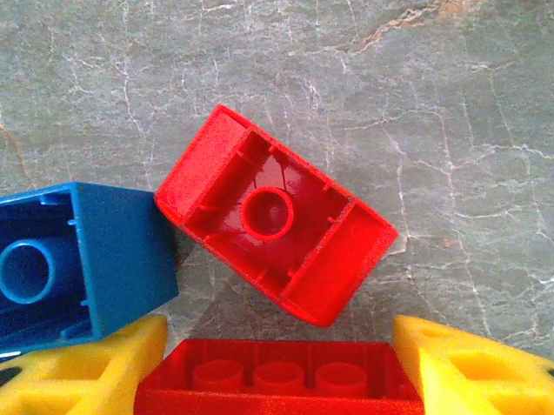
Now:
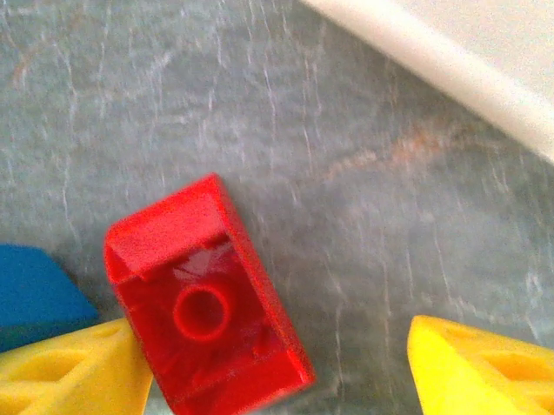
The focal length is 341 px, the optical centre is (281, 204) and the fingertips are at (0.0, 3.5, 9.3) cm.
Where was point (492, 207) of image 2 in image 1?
[549, 46]
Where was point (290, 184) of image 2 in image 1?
[338, 51]
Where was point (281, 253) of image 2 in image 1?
[336, 119]
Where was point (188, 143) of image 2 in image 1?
[235, 27]
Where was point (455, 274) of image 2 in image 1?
[516, 118]
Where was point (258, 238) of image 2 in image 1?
[312, 108]
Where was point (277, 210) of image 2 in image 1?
[328, 79]
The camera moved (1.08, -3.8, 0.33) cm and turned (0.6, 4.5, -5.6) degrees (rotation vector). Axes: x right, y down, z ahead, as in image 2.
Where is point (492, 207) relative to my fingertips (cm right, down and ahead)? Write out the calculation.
In image 1: (549, 46)
Lens distortion: small
Corrected for the turn = (549, 46) rotated by (-0.6, -4.5, 5.6) degrees = (520, 83)
Parallax in y = 83 - 207 = -124 px
Pixels from centre = 83 - 204 = -121 px
Depth = (focal length * move down - pixels from centre * move ahead) / parallax = (341 * (-3.8) - (-121) * 0.33) / (-124) = (-1295.8 - (-39.93)) / (-124) = -1255.87 / (-124) = 10.1 cm
Right of the camera = (x - centre x) * depth / focal length = (492 - 281) * 10.1 / 341 = 6.2 cm
Down from the camera = (y - centre y) * depth / focal length = (207 - 204) * 10.1 / 341 = 0.1 cm
From the fingertips = (right, down, depth) - fingertips = (6.2, 0.1, 10.1) - (0.0, 3.5, 9.3) = (6.2, -3.4, 0.8) cm
Between the fingers? no
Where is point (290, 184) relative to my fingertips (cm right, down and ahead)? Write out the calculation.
In image 1: (338, 51)
Lens distortion: small
Corrected for the turn = (338, 51) rotated by (-0.6, -4.5, 5.6) degrees = (325, 62)
Parallax in y = 62 - 184 = -122 px
Pixels from centre = 62 - 204 = -142 px
Depth = (focal length * move down - pixels from centre * move ahead) / parallax = (341 * (-3.8) - (-142) * 0.33) / (-122) = (-1295.8 - (-46.86)) / (-122) = -1248.94 / (-122) = 10.2 cm
Right of the camera = (x - centre x) * depth / focal length = (290 - 281) * 10.2 / 341 = 0.3 cm
Down from the camera = (y - centre y) * depth / focal length = (184 - 204) * 10.2 / 341 = -0.6 cm
From the fingertips = (right, down, depth) - fingertips = (0.3, -0.6, 10.2) - (0.0, 3.5, 9.3) = (0.3, -4.1, 0.9) cm
Between the fingers? no
